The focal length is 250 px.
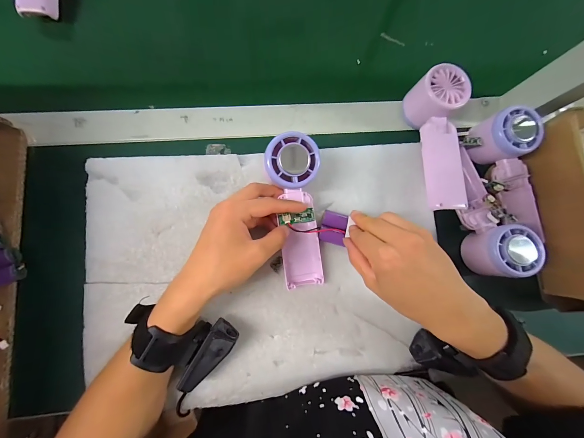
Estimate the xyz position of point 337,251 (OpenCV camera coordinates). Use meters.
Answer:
(0.054, 0.038, 0.302)

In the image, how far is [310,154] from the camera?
255 millimetres

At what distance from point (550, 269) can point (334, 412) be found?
0.994 ft

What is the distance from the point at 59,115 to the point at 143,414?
1.107 ft

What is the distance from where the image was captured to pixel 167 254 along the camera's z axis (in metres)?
0.288

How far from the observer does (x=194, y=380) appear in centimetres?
24.7

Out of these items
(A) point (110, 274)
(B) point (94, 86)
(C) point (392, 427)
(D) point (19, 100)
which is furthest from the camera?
(B) point (94, 86)

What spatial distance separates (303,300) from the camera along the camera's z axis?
11.55 inches

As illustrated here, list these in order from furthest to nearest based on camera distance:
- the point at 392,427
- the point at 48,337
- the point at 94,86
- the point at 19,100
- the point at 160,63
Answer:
the point at 160,63 > the point at 94,86 > the point at 19,100 > the point at 48,337 > the point at 392,427

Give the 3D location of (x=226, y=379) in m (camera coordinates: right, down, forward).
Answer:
(-0.072, 0.175, 0.277)

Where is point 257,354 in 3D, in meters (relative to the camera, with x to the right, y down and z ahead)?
(-0.038, 0.149, 0.279)

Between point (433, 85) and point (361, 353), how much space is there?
311 millimetres

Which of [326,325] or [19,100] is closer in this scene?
[326,325]

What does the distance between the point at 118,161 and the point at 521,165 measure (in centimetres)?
46.9

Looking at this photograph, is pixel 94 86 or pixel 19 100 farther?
pixel 94 86

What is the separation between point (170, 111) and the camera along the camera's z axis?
31.6 centimetres

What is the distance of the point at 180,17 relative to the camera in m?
0.496

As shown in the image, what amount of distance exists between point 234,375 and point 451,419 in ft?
0.674

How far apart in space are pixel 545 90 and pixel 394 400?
37.2 cm

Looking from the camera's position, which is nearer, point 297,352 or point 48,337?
point 297,352

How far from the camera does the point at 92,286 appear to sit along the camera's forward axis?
0.910 ft

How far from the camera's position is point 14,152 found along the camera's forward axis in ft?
0.957

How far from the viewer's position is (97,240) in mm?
282
